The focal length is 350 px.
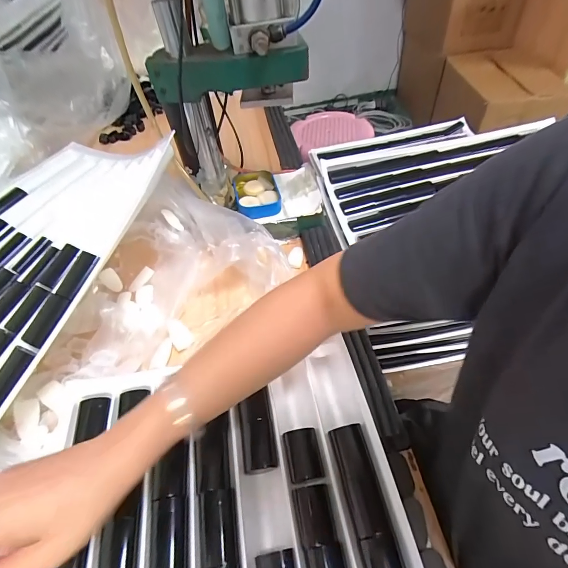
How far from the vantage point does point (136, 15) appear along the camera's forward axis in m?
0.996

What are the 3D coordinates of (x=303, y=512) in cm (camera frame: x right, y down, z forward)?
(1.7, 20.7, 31.6)

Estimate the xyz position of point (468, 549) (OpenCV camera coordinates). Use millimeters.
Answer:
(143, 206, 270)

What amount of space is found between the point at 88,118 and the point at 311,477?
0.905 meters

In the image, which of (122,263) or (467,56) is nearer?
(122,263)

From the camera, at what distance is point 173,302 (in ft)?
1.609

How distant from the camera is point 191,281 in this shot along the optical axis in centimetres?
50.5

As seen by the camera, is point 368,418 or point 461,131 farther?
point 461,131

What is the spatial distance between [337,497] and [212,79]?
0.457m

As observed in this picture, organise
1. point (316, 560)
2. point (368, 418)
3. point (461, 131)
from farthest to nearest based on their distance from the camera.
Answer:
1. point (461, 131)
2. point (368, 418)
3. point (316, 560)

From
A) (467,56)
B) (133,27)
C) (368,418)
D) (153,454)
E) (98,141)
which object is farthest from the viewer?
(467,56)

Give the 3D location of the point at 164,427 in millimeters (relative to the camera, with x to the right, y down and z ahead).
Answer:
(-89, 107, 261)

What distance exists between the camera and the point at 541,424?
190mm

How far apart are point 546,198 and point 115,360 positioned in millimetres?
455

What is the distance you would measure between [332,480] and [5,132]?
72.9cm

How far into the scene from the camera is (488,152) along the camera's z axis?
715 mm

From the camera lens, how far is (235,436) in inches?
14.03

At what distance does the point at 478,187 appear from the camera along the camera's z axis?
0.229 metres

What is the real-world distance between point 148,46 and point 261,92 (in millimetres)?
892

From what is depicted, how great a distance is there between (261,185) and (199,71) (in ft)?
0.695

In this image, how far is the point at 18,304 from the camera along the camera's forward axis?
40.9 cm

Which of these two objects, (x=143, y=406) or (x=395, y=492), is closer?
(x=143, y=406)

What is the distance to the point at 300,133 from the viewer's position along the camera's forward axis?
1.374 metres
